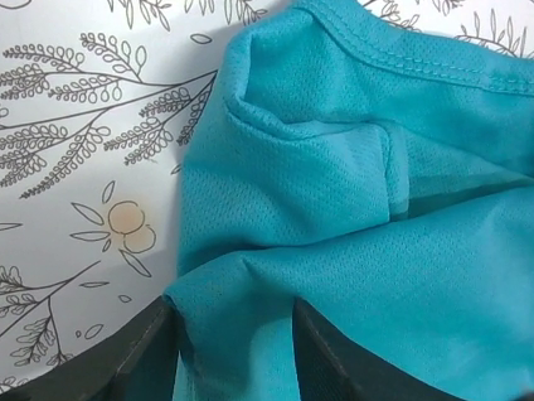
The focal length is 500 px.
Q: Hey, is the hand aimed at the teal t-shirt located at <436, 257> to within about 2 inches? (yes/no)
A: No
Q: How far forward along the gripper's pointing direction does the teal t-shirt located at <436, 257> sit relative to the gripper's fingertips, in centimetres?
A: Approx. 1.8 centimetres
